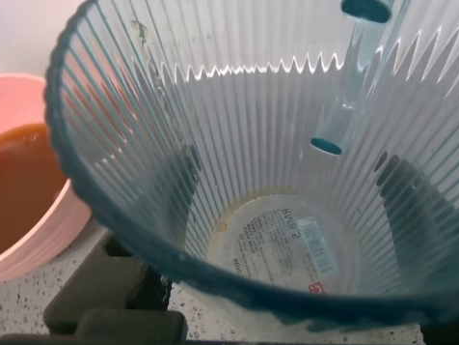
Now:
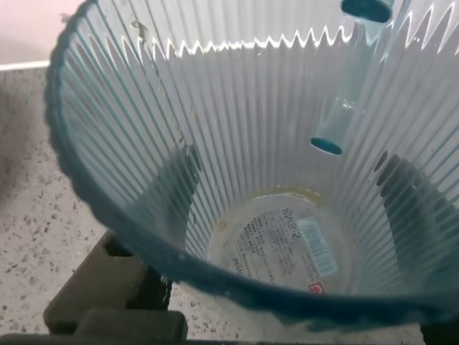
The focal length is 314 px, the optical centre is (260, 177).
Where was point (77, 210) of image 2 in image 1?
hidden
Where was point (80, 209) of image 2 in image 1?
hidden
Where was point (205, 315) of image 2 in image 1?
hidden
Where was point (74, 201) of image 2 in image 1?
hidden
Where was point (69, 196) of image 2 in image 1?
hidden
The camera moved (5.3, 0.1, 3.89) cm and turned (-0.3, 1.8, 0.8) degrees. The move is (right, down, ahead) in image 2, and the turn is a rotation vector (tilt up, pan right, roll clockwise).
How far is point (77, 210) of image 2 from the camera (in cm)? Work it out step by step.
In image 1: hidden, so can't triangulate
Estimated depth ≈ 20.5 cm
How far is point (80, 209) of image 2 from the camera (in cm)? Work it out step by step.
In image 1: hidden, so can't triangulate
Estimated depth ≈ 20.6 cm
